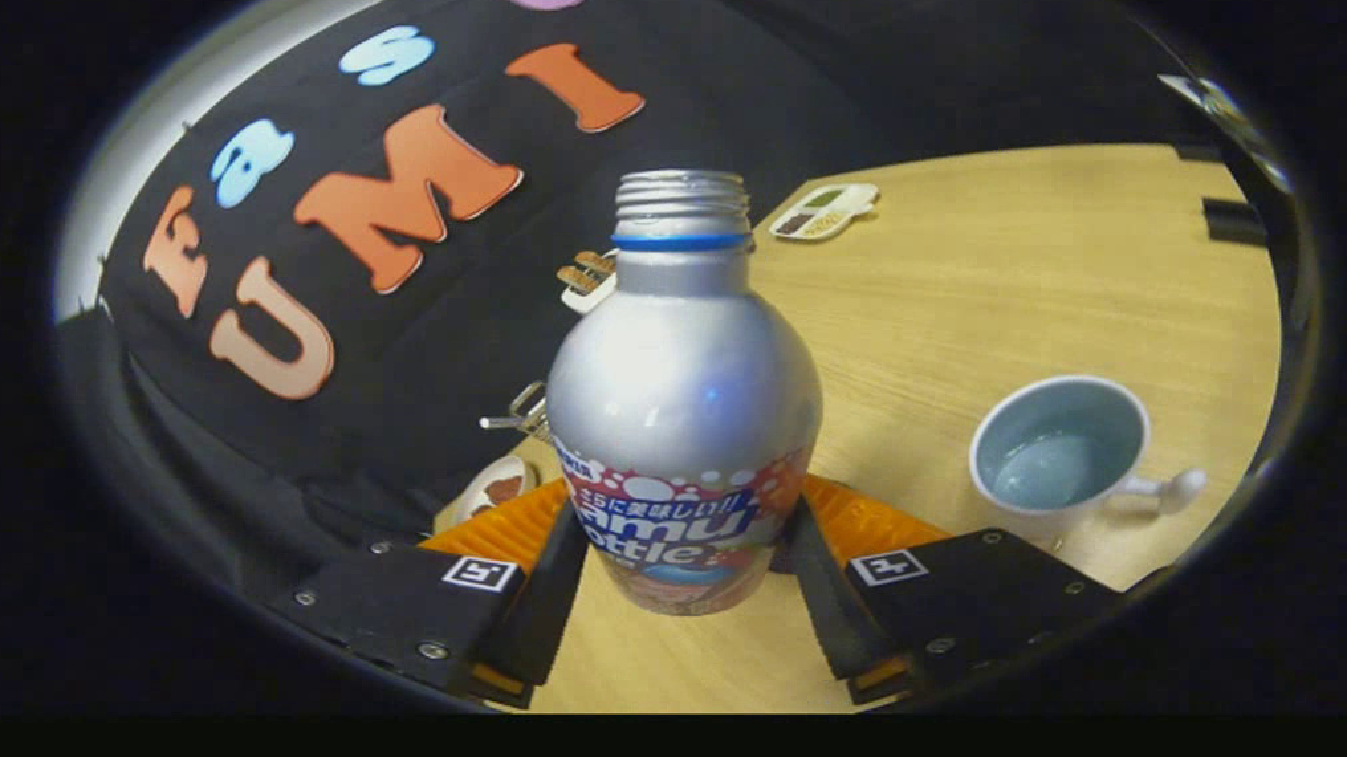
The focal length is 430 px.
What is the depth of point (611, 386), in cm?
8.3
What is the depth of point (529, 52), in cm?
49.1
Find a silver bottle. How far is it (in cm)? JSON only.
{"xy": [686, 399], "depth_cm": 7.9}
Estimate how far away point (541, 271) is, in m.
0.62
